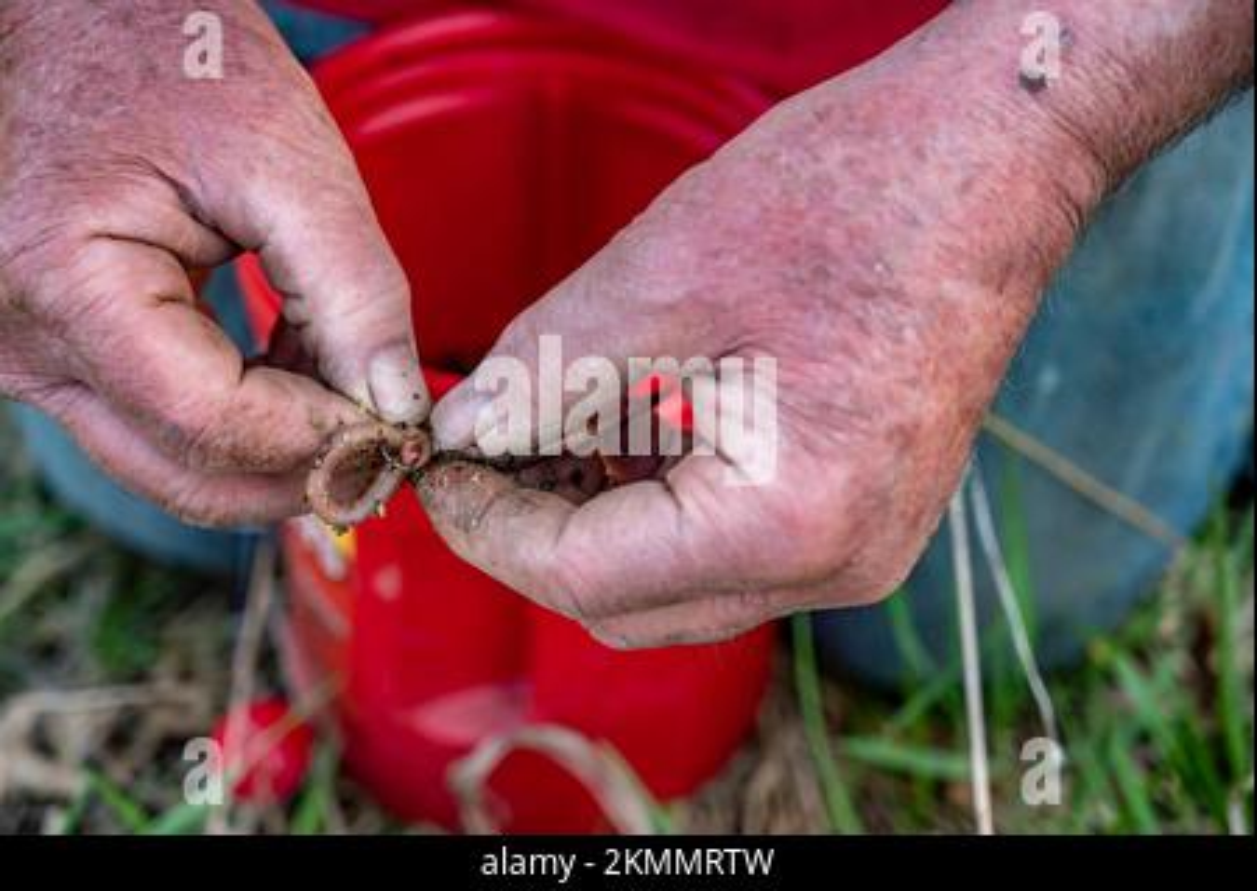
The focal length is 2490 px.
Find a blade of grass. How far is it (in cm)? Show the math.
Position in the image: (819, 730)
Edge pixels: (794, 615), (844, 833)
Size in the image = sqrt((844 - 794)**2 + (833 - 615)**2) = 224 px
True size ~ 6.8 cm
Distance = focal length * true size / size in the image = 2490 * 6.8 / 224 = 75.6 cm
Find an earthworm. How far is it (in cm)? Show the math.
Position in the image: (412, 451)
Edge pixels: (308, 476), (666, 465)
Size in the image = sqrt((666 - 308)**2 + (476 - 465)**2) = 358 px
True size ~ 8.3 cm
Distance = focal length * true size / size in the image = 2490 * 8.3 / 358 = 57.7 cm
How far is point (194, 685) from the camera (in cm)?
81.3
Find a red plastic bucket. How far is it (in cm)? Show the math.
Position in the image: (476, 255)
Edge pixels: (498, 819), (504, 15)
Size in the image = sqrt((504 - 498)**2 + (819 - 15)**2) = 804 px
True size ~ 23.2 cm
Distance = focal length * true size / size in the image = 2490 * 23.2 / 804 = 71.9 cm
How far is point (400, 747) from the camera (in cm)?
75.0
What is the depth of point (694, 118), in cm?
68.4
